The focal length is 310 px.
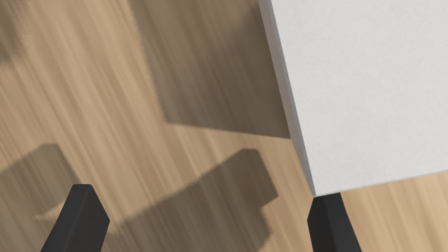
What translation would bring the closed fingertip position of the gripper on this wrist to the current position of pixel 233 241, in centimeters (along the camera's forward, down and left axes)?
(3.5, 2.7, -1.1)

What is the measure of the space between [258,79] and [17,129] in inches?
4.71

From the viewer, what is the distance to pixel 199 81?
0.448 feet

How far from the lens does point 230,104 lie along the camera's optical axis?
137mm

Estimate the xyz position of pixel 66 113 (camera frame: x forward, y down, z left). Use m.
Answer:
(0.147, -0.006, 0.075)

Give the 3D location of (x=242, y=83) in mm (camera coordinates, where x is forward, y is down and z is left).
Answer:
(134, -19, -8)

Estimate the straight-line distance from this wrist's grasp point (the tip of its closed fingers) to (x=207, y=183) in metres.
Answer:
0.031

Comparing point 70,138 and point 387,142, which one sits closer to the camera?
point 387,142

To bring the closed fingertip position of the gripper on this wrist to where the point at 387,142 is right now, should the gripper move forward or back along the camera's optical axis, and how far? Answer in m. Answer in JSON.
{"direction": "back", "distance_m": 0.044}

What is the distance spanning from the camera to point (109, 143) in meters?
0.147

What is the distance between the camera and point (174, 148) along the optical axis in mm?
144

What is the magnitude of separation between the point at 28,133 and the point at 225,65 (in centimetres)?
10.2

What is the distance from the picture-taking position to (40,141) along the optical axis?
0.498ft

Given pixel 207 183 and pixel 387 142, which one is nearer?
pixel 387 142

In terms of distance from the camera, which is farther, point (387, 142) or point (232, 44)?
point (232, 44)

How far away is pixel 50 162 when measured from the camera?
0.503 feet

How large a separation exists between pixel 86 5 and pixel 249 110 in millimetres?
85

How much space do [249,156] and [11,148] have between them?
11.8 centimetres

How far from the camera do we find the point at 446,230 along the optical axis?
13.5 centimetres

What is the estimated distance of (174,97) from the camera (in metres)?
0.139

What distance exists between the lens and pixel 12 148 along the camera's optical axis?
6.08 inches

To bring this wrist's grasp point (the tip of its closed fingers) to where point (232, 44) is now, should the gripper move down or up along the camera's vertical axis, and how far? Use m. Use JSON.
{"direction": "up", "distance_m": 0.063}

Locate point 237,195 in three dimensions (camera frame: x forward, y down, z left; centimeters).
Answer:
(14.4, 3.2, -0.6)

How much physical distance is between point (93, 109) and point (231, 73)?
0.067 metres

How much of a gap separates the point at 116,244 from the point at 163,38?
0.344 feet
